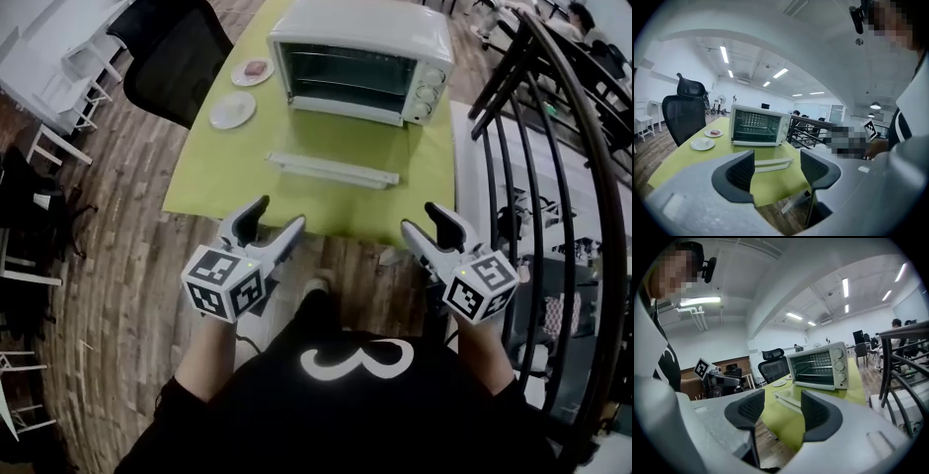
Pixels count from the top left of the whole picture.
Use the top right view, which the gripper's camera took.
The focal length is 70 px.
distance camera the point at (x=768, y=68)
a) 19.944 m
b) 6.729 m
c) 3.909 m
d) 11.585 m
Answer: c)
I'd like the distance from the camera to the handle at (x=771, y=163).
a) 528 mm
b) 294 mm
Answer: b)
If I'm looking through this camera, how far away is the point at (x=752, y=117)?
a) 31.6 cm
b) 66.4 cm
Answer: b)
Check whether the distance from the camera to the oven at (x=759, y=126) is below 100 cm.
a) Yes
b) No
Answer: a)
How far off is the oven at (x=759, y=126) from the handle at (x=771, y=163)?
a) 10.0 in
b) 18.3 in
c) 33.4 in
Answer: b)
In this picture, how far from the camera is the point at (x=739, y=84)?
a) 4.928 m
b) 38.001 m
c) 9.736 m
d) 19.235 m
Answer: a)
